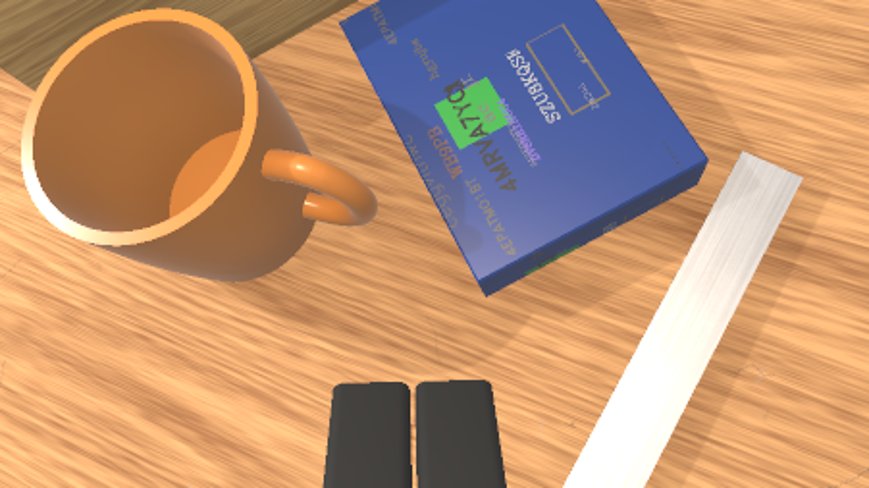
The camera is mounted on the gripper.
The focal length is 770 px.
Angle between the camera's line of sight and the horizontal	73°
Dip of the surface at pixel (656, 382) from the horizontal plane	0°
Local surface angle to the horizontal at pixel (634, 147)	0°
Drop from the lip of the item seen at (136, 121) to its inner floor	81mm
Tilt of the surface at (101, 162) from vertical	3°
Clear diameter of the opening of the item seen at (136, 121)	74mm
